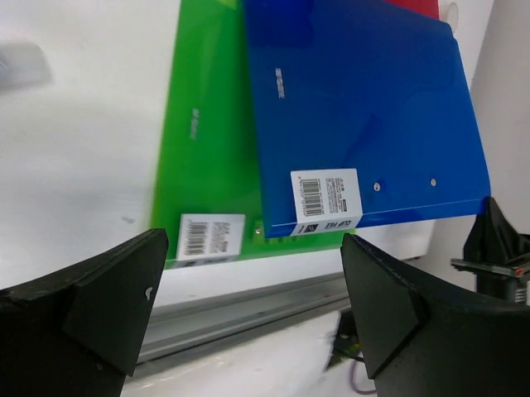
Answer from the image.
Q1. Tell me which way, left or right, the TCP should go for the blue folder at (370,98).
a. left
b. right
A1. b

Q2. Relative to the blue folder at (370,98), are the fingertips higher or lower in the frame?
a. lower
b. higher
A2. a

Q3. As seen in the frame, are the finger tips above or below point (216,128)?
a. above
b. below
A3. b

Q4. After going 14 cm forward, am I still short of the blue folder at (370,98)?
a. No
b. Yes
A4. b

